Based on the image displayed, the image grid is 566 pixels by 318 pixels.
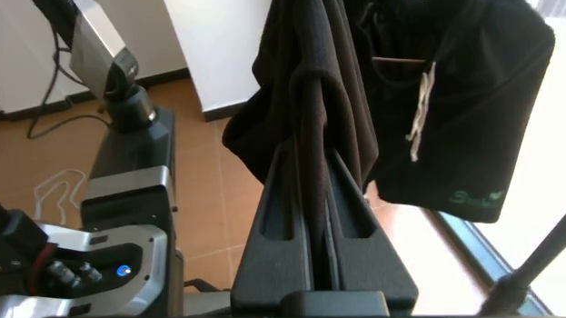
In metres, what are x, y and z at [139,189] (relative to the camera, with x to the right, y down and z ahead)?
(-0.253, 0.054, 0.512)

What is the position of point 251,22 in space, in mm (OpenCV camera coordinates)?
(-210, -887, 1910)

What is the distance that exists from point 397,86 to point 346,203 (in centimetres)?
41.4

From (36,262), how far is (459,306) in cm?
126.0

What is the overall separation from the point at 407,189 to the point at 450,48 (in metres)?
0.312

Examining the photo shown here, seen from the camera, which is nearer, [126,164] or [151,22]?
[126,164]

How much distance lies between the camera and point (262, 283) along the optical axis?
2.89 inches

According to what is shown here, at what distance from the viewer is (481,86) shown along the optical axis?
44.5cm

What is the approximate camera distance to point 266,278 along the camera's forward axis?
2.94 inches

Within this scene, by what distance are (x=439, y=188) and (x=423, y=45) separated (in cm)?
29.0

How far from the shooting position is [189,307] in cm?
96.7

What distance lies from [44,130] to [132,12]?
1.401m

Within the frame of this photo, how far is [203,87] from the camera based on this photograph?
2.124m

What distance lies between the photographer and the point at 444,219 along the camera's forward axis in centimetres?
134.1

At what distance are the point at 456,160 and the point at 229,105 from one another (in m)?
1.888

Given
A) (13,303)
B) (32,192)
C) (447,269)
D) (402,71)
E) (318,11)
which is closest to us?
(318,11)

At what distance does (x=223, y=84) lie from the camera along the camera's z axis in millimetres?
2141

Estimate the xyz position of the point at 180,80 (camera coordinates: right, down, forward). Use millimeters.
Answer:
(-1014, -768, 2882)

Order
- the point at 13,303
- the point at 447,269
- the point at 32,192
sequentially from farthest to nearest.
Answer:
the point at 32,192 > the point at 447,269 > the point at 13,303

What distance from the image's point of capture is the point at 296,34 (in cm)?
13.1

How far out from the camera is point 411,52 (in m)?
0.480

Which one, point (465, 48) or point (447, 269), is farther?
point (447, 269)

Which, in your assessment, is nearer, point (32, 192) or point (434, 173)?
point (434, 173)
